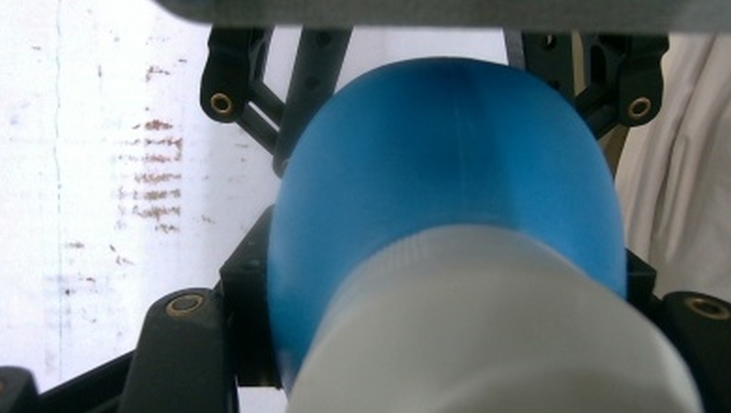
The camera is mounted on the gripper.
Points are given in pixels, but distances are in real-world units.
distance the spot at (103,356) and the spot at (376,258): Somewhere around 290 mm.
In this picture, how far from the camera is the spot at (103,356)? Depth: 276 mm.
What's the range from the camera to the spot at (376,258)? I'd estimate 65 mm.
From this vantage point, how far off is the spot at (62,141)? It's 261 mm away.
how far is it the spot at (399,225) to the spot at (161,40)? Just about 254 mm.
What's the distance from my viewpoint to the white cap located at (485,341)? 47 mm.
